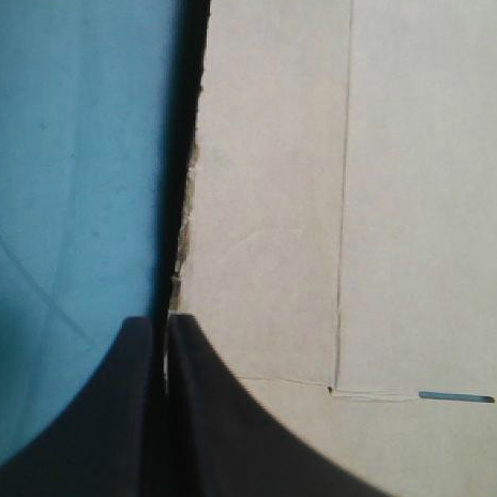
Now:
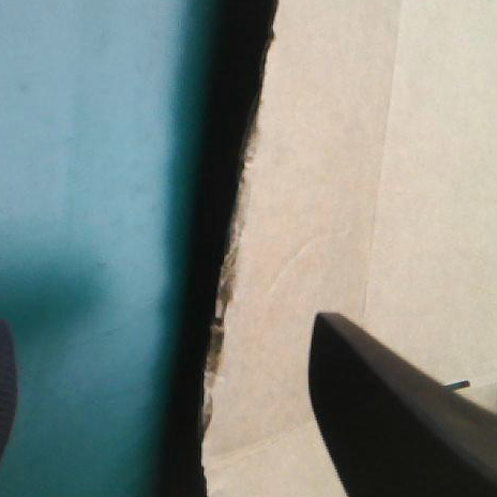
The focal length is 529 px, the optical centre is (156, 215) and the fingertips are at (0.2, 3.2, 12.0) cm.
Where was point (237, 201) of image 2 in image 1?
[185, 193]
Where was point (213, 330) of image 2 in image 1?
[173, 280]
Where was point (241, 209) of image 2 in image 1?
[188, 198]
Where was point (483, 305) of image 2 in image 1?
out of view
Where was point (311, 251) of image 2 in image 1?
[261, 237]
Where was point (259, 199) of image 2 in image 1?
[203, 193]
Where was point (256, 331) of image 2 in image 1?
[211, 287]
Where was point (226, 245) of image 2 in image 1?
[181, 222]
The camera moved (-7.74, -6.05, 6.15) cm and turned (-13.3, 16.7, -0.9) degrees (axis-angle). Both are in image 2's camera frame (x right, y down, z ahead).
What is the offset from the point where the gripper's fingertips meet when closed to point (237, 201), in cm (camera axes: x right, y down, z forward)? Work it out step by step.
Same point in image 1: (185, 193)
Lens distortion: small
With the camera's turn undone = (185, 193) rotated by (13.3, -16.7, 0.9) degrees = (27, 62)
Shift in x = 27 − 237 = -210 px
Pixels from centre = 27 − 156 = -129 px
Depth = (focal length × move right − pixels from centre × move ahead) / shift = (529 × (-7.74) − (-129) × 6.15) / (-210) = (-4094.46 − (-793.35)) / (-210) = -3301.11 / (-210) = 15.7 cm
Right of the camera = (x − centre x) × depth / focal length = (237 − 156) × 15.7 / 529 = 2.4 cm
Down from the camera = (y − centre y) × depth / focal length = (201 − 215) × 15.7 / 529 = -0.4 cm
Offset = (right, down, depth) − fingertips = (2.4, -0.4, 15.7) − (0.2, 3.2, 12.0) = (2.2, -3.6, 3.7) cm
Between the fingers? no
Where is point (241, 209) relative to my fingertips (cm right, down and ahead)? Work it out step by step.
Same point in image 1: (188, 198)
Lens distortion: small
With the camera's turn undone = (188, 198) rotated by (13.3, -16.7, 0.9) degrees = (30, 68)
Shift in x = 30 − 241 = -211 px
Pixels from centre = 30 − 156 = -126 px
Depth = (focal length × move right − pixels from centre × move ahead) / shift = (529 × (-7.74) − (-126) × 6.15) / (-211) = (-4094.46 − (-774.9)) / (-211) = -3319.56 / (-211) = 15.7 cm
Right of the camera = (x − centre x) × depth / focal length = (241 − 156) × 15.7 / 529 = 2.5 cm
Down from the camera = (y − centre y) × depth / focal length = (209 − 215) × 15.7 / 529 = -0.2 cm
Offset = (right, down, depth) − fingertips = (2.5, -0.2, 15.7) − (0.2, 3.2, 12.0) = (2.3, -3.4, 3.7) cm
Between the fingers? no
